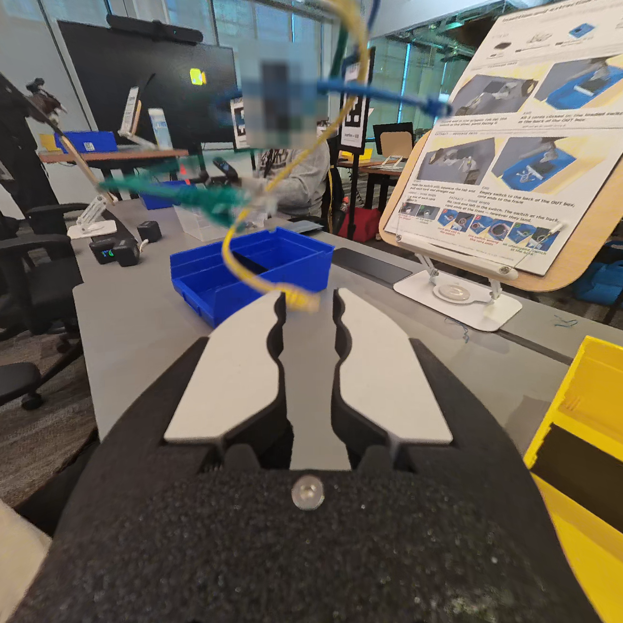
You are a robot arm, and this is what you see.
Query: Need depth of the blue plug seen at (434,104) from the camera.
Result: 16.5 centimeters
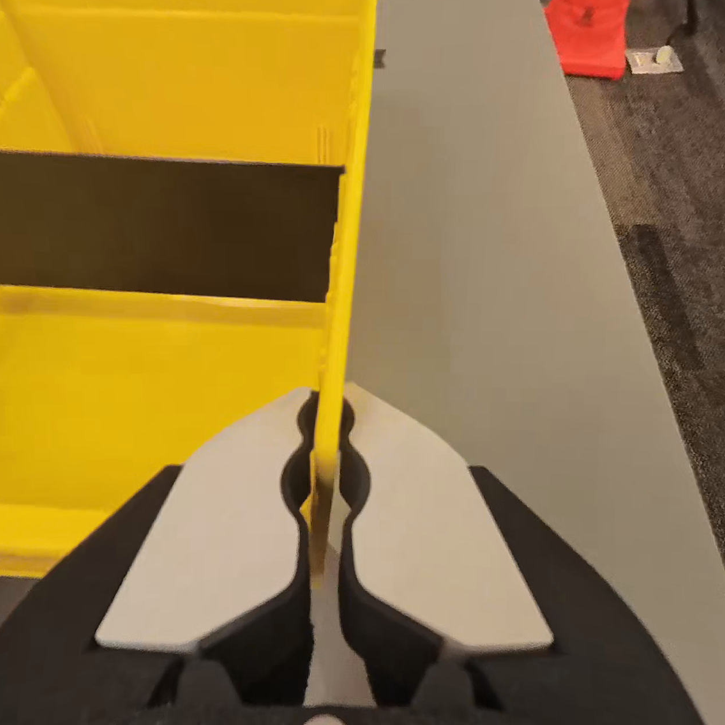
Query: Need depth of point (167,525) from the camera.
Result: 7.5 centimeters
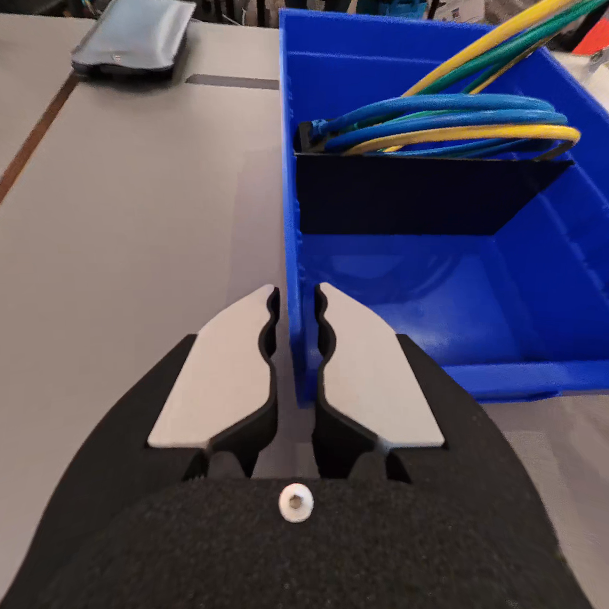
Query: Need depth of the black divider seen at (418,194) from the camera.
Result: 21.6 centimeters
